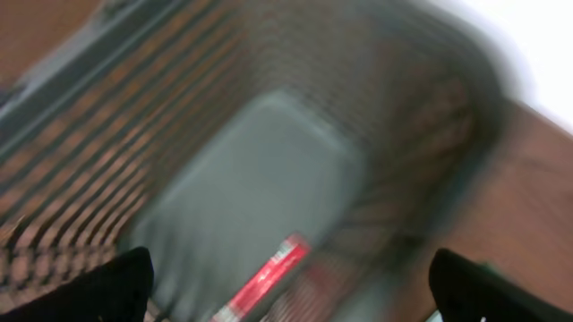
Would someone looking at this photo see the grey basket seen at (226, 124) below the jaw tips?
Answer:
No.
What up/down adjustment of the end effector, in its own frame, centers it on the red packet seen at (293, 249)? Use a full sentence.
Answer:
The TCP, moving up or down in the end effector's frame to center on the red packet seen at (293, 249), needs to go 21.6 cm down.
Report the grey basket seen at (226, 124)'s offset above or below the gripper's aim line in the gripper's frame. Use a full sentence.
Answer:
In the end effector's frame, the vertical correction needed to align with the grey basket seen at (226, 124) is 7.4 cm down.
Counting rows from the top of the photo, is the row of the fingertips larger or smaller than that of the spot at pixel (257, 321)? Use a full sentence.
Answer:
The row number is smaller for the fingertips.
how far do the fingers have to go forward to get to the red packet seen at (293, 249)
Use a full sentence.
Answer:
The approach-axis offset between the TCP and the red packet seen at (293, 249) is 23.8 cm.
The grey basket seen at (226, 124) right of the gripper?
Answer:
no
